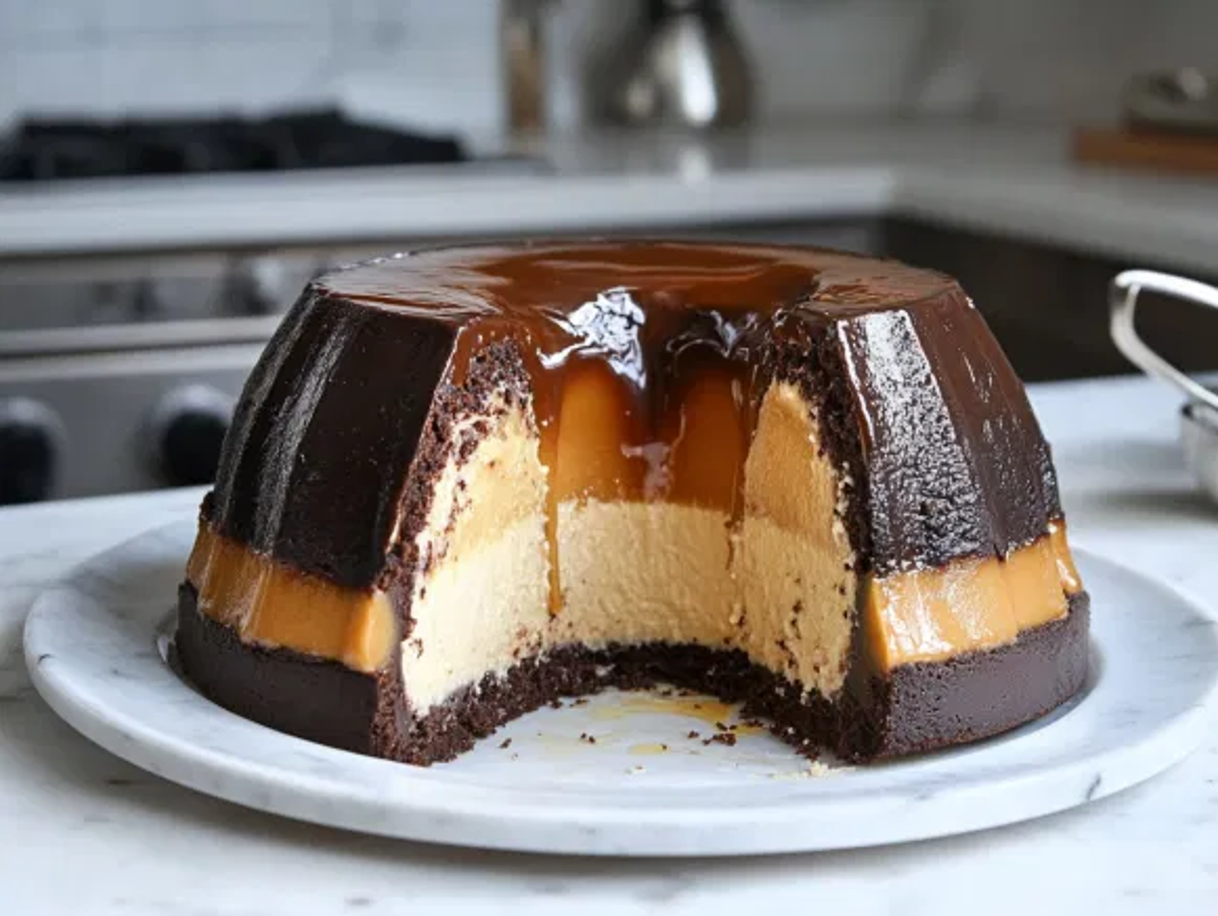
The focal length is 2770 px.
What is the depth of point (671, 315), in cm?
79.4
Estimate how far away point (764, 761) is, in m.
0.729
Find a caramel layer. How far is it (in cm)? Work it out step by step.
Pixel: (892, 604)
Edges: (200, 604), (1080, 585)
Apparent span = √((1080 − 200)² + (604 − 585)²) = 880 px
True span ≈ 23.0 cm
Depth = focal length × true span ÷ apparent span = 2770 × 23.0 ÷ 880 = 72.4 cm
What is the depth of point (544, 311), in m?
0.775
